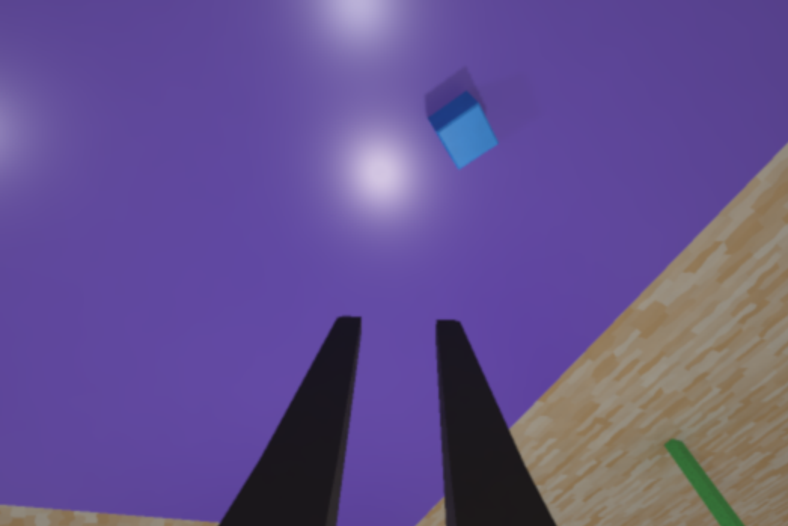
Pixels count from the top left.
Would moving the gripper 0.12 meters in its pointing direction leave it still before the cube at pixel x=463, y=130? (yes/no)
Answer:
Yes
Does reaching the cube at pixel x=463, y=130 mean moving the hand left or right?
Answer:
Easy: right.
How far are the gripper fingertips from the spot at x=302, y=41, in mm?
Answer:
Distance is 259 millimeters.
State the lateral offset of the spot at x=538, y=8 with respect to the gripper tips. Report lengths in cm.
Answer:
It comes to 9.1 centimeters to the right.
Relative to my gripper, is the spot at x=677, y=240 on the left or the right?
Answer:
Right.
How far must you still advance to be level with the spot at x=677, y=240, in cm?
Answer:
The spot at x=677, y=240 is 31.8 centimeters ahead.
